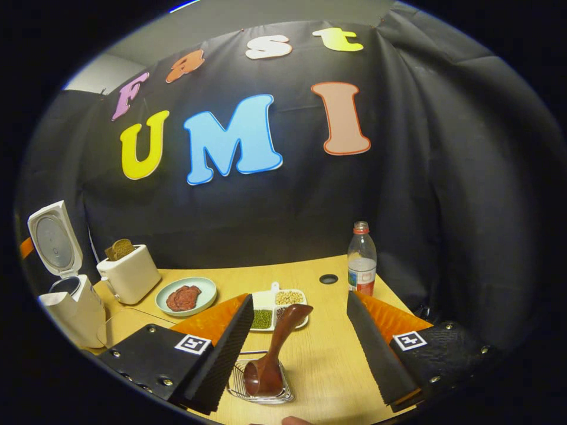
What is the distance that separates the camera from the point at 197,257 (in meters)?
0.672

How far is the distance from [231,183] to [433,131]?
2.287 feet

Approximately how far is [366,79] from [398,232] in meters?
0.651

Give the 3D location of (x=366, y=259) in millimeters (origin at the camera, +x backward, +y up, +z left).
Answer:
(-332, -104, -160)

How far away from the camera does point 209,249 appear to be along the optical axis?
66.1 cm

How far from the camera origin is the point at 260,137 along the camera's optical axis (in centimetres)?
56.0

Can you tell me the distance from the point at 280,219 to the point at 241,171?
217mm

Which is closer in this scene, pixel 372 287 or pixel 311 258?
pixel 372 287

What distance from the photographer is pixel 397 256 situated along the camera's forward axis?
585 mm

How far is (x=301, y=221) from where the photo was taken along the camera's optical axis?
2.012ft

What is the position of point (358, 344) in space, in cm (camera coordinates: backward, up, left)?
(-25.5, -28.6, -13.6)

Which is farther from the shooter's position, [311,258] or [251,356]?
[311,258]

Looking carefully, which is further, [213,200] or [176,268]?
[176,268]

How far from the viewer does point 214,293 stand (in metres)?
0.473

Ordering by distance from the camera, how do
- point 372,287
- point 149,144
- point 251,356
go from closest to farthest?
point 251,356 → point 372,287 → point 149,144

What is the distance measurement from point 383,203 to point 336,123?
0.338 meters

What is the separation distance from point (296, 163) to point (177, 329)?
22.00 inches

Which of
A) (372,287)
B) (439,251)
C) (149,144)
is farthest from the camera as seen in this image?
(149,144)

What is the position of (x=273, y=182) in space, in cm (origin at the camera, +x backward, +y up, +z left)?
(-59.0, 10.7, 3.3)

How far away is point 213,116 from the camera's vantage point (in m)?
0.564

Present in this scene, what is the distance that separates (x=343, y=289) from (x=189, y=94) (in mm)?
967

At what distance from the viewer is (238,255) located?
2.156 ft

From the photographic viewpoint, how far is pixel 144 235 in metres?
0.658
